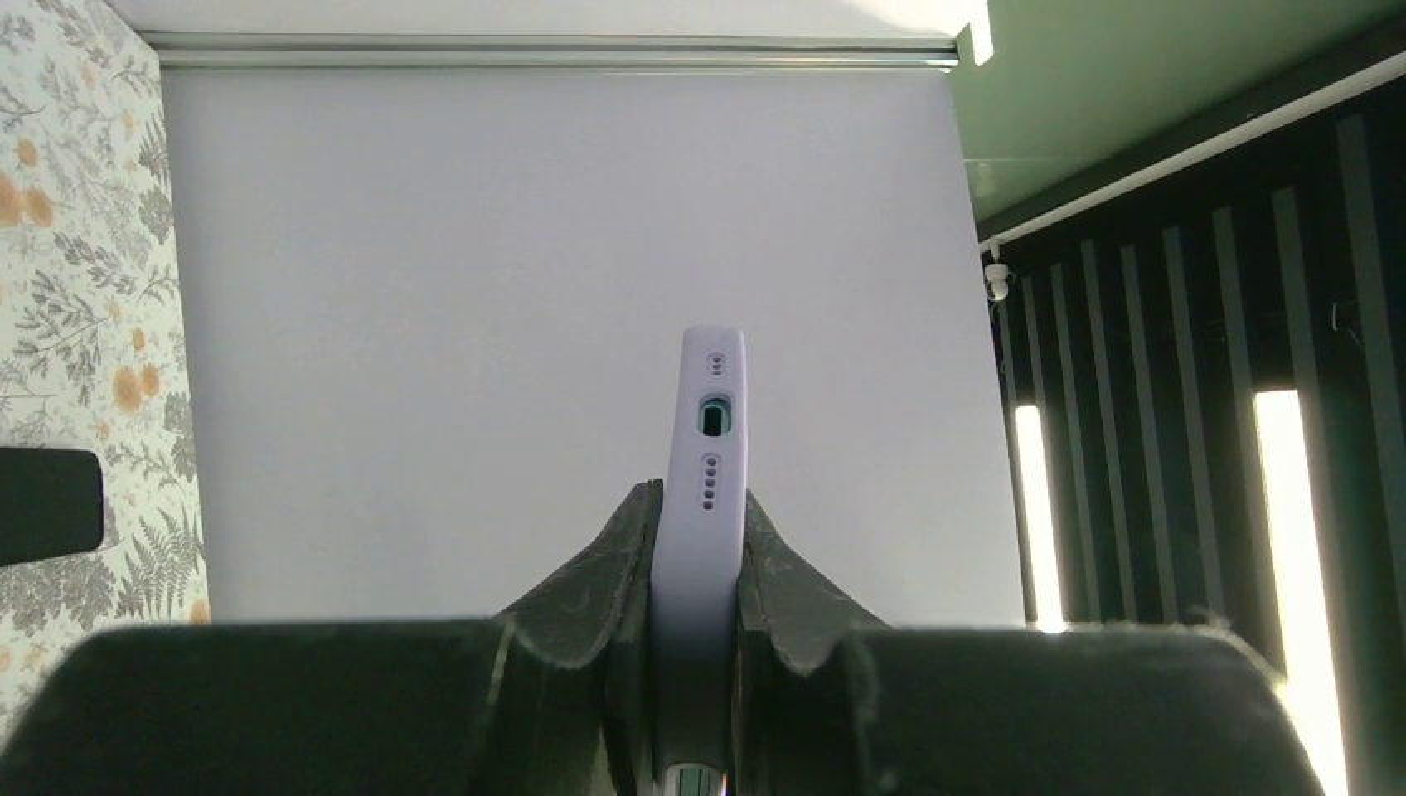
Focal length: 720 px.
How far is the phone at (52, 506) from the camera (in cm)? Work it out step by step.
Actual span ≈ 7.4 cm
Edge pixels: (52, 450), (52, 556)
Span in the image = 556 − 450 = 106 px
Depth = focal length × actual span / span in the image = 720 × 7.4 / 106 = 50.3 cm
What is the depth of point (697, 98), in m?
0.879
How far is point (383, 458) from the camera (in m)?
0.787
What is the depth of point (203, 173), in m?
0.762
